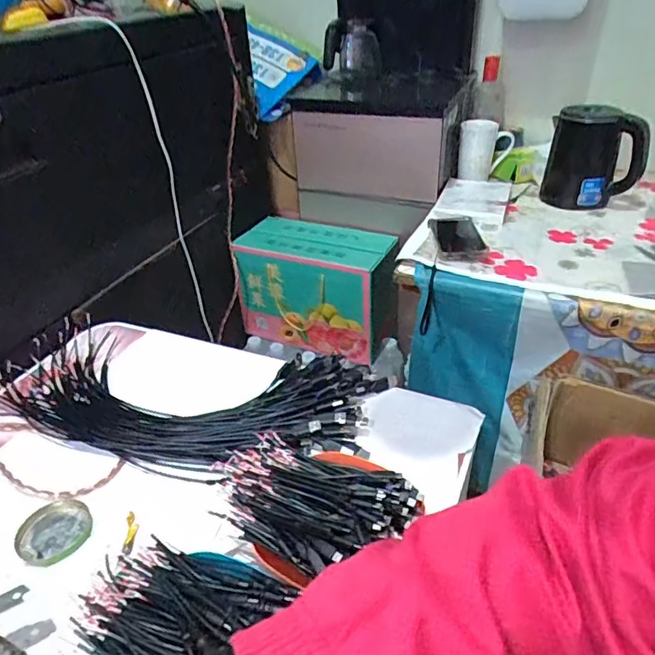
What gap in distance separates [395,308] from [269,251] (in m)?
0.300

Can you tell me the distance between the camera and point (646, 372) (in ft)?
2.479

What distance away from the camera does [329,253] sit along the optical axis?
1047mm

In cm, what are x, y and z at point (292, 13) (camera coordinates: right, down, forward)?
(-7.2, -63.7, 106.3)

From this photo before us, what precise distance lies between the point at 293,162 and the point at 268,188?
0.088 metres

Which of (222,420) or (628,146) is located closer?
(222,420)

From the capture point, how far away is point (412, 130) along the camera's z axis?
3.122 feet

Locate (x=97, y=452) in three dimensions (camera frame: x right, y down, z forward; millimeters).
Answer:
(-253, 138, 577)

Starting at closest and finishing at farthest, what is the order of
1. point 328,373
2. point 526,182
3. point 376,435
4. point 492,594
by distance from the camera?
point 492,594, point 376,435, point 328,373, point 526,182

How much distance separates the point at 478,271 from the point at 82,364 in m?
0.595

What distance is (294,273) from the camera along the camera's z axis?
3.445 ft

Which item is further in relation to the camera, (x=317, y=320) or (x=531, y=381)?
(x=317, y=320)

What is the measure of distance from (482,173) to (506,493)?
0.952m

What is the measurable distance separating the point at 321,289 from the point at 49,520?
0.656 meters

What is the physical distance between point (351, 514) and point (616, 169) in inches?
38.34

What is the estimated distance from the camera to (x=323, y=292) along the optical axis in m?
1.058

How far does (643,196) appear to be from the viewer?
1.039 metres

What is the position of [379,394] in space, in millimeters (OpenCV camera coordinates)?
(62, 79, 620)

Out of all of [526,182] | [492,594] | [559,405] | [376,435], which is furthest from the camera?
[526,182]

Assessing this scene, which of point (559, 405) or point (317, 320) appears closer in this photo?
point (559, 405)

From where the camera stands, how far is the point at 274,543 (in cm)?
43.6

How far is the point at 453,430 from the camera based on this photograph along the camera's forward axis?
1.916ft

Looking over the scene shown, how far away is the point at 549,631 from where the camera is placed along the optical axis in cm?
28.3
